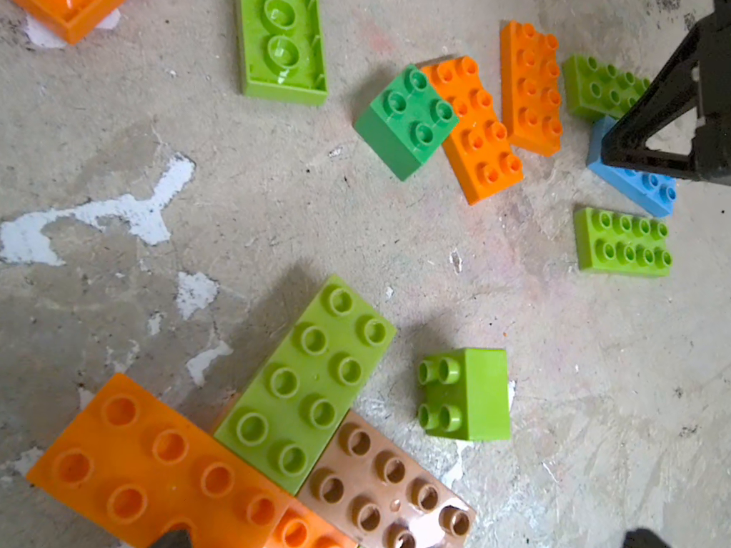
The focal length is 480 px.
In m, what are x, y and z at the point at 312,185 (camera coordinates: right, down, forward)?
(-0.020, -0.034, 0.200)

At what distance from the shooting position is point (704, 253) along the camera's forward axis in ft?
0.983

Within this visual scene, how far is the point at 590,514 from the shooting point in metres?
0.221

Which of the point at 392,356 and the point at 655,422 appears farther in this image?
the point at 655,422

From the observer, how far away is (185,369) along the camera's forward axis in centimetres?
16.8

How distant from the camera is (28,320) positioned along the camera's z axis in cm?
15.5

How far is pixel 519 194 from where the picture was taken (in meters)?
0.244

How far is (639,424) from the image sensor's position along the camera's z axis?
24.6 cm

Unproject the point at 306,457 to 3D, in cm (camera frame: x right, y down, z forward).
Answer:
(-1.8, 5.5, 15.5)

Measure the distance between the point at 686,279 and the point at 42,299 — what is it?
0.328 meters

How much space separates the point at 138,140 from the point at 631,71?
0.297 metres

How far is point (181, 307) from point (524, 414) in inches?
6.05

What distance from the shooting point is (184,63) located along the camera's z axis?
0.190 m

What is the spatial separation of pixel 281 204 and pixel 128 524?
110 millimetres

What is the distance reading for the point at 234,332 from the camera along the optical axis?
17.6 centimetres

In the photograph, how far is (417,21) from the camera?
24.0 centimetres

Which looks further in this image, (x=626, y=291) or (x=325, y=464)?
(x=626, y=291)

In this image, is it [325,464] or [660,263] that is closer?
[325,464]

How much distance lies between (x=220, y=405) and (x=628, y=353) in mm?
213

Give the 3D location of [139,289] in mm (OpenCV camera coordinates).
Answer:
(-74, 5, 168)

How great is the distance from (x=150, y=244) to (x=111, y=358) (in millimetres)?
37

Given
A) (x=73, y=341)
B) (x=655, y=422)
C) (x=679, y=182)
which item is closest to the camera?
(x=73, y=341)

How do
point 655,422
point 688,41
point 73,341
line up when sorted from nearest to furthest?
point 73,341 < point 688,41 < point 655,422
